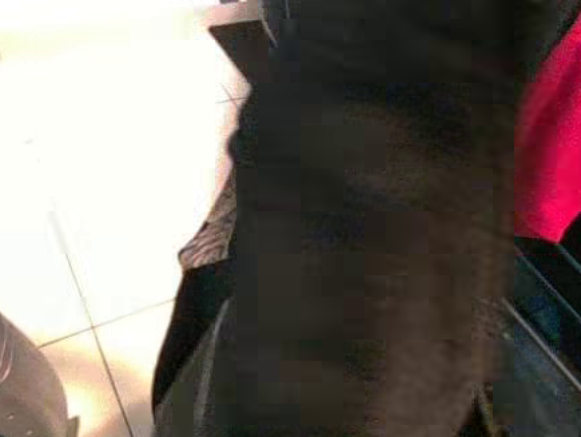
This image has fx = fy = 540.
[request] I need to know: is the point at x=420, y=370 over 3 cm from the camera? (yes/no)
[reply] Yes
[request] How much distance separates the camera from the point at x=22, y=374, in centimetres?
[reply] 45.3 cm
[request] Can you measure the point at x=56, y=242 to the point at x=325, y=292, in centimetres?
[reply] 103.7 cm
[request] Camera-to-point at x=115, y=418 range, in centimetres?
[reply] 80.3 cm
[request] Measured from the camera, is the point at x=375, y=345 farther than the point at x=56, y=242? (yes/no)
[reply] No
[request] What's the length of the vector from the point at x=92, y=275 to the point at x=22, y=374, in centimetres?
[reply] 53.5 cm
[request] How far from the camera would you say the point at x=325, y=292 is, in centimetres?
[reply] 6.4 cm
